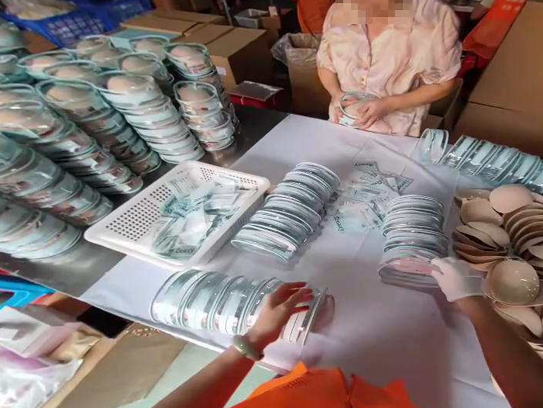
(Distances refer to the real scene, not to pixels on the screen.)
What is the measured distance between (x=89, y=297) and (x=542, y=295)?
3.580 ft

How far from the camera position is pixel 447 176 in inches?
31.74

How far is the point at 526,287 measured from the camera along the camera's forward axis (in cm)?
39.8

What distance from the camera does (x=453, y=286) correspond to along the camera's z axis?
371 mm

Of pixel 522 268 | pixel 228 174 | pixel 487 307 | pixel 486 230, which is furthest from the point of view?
pixel 228 174

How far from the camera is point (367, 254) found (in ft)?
2.058

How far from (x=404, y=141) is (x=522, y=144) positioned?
3.478 feet

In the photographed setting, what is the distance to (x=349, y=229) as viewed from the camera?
707mm

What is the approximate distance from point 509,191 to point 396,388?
0.750 m

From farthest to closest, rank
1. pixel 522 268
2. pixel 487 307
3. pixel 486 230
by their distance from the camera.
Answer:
1. pixel 486 230
2. pixel 522 268
3. pixel 487 307

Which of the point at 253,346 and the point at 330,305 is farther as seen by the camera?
the point at 330,305

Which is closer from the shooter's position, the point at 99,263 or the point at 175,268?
the point at 175,268

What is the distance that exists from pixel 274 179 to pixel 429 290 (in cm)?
73.3

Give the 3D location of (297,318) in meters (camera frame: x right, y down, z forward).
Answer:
(0.048, 0.294, 0.442)

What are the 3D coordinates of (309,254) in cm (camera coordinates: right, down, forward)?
(10.9, 18.8, 67.9)

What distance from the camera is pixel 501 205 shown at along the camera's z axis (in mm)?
608

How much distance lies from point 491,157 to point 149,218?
111.2 centimetres

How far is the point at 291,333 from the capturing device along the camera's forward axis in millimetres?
451

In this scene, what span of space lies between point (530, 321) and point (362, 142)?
94.9cm

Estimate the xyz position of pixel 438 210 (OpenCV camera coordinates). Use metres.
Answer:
(0.457, 0.016, 0.598)

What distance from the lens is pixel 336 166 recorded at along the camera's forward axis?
92.3cm

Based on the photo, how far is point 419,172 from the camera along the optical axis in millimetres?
846
